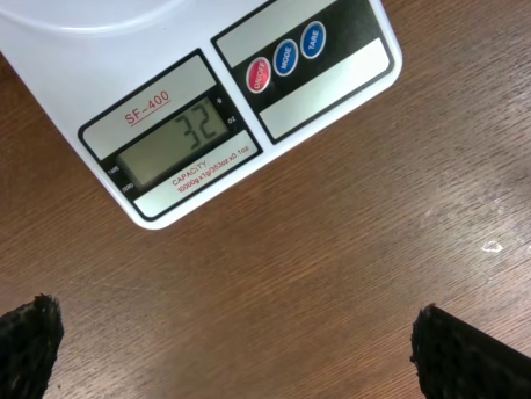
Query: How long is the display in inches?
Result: roughly 2.0 inches
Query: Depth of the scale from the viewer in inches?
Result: roughly 6.6 inches
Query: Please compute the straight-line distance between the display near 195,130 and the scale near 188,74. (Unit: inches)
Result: roughly 1.0 inches
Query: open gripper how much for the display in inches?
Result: roughly 0.7 inches
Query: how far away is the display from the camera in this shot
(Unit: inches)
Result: roughly 7.0 inches
